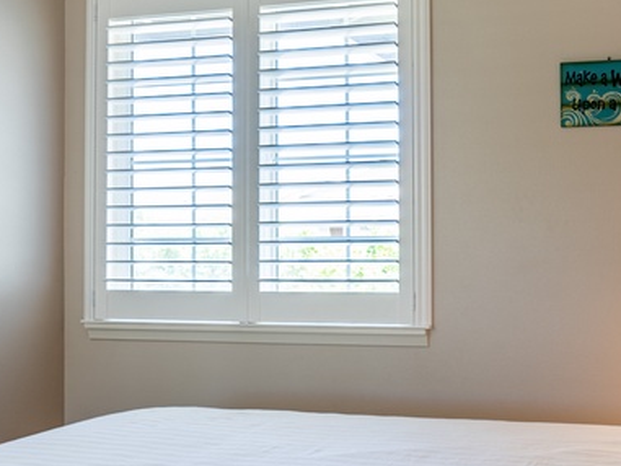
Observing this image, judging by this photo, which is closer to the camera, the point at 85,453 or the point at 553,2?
the point at 85,453

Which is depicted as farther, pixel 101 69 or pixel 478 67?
pixel 101 69

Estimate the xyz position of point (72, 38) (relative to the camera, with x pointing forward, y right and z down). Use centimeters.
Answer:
(354, -95, -77)

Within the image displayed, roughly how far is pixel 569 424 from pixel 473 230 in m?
0.77

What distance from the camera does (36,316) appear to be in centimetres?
334

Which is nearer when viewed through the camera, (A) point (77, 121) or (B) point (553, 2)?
(B) point (553, 2)

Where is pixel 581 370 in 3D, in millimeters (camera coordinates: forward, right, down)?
(2724, 925, 470)

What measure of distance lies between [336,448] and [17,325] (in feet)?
5.68

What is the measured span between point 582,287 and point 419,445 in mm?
1047

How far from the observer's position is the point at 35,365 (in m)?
3.31

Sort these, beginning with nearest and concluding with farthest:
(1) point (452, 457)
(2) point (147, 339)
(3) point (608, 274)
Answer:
(1) point (452, 457), (3) point (608, 274), (2) point (147, 339)

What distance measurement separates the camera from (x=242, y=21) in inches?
128

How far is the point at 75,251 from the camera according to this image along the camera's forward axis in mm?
3469

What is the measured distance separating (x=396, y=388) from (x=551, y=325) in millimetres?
600

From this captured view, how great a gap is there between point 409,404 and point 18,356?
59.4 inches

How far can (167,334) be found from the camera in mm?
3267

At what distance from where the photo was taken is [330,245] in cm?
303

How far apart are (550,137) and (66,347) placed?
208 centimetres

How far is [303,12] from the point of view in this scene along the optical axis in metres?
3.17

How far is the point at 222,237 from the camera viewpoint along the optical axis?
3219 mm

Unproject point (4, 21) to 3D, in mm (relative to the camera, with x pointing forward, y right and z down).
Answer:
(3275, -1120, -765)

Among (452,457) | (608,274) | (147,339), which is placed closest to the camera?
(452,457)

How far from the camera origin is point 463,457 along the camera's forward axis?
1854 mm
